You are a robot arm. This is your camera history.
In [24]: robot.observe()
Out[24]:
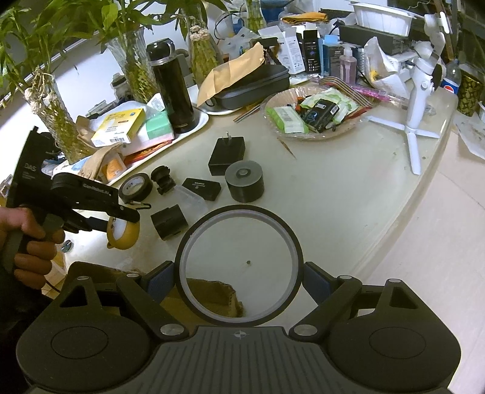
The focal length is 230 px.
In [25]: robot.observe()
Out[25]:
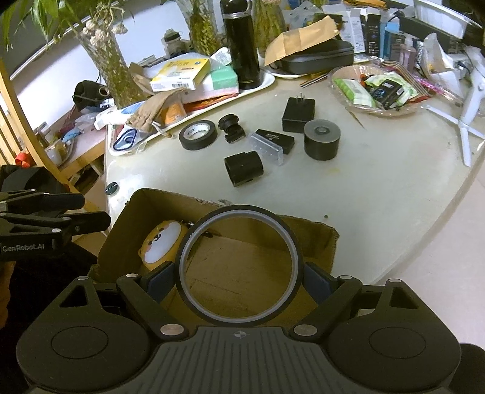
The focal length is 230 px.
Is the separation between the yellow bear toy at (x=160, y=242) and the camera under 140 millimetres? No.
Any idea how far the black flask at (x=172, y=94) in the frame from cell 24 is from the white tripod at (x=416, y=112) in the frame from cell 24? 531 millimetres.
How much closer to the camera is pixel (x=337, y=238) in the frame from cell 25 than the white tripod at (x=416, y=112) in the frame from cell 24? 141 millimetres.
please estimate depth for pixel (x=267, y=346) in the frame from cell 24 50 millimetres.
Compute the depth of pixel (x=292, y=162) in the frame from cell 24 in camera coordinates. 401 millimetres.
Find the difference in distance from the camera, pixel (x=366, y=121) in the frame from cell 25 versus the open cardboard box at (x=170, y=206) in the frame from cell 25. 104 millimetres.
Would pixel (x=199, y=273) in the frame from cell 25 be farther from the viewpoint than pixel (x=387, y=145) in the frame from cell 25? No.
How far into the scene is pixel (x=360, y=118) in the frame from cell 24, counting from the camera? 415 millimetres.
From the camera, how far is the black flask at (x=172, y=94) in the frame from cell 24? 453 millimetres.
